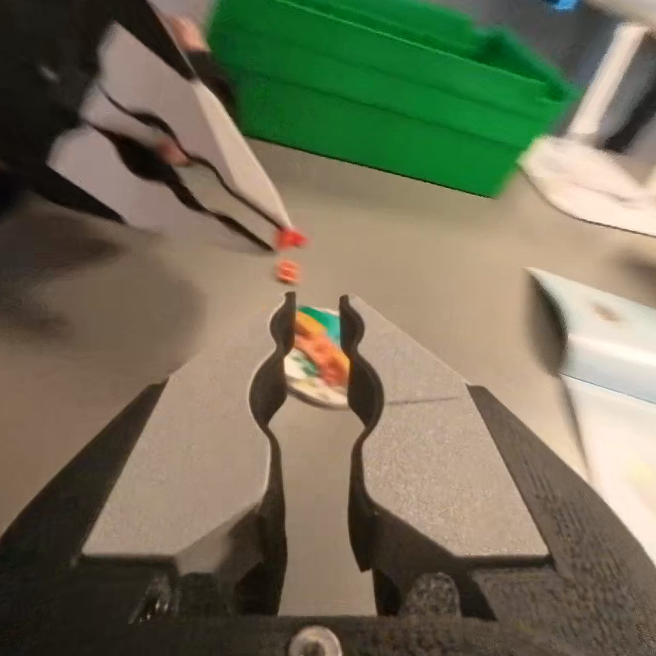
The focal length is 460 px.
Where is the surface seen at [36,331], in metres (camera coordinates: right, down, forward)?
(-0.129, 0.002, 0.200)

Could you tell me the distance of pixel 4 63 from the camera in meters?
0.190

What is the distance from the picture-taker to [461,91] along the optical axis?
14.28 inches

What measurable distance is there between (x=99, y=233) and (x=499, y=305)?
0.838ft

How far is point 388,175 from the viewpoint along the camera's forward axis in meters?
0.415

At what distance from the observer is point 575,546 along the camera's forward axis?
0.065m

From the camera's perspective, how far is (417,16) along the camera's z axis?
500mm

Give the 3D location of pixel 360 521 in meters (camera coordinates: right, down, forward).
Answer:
(0.005, 0.032, 0.074)

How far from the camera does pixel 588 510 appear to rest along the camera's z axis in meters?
0.070

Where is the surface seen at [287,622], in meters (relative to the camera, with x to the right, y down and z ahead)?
(-0.005, 0.034, 0.052)

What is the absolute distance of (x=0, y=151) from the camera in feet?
0.659

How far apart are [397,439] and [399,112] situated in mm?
355

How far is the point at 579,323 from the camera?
0.288m

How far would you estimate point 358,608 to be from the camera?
158 mm
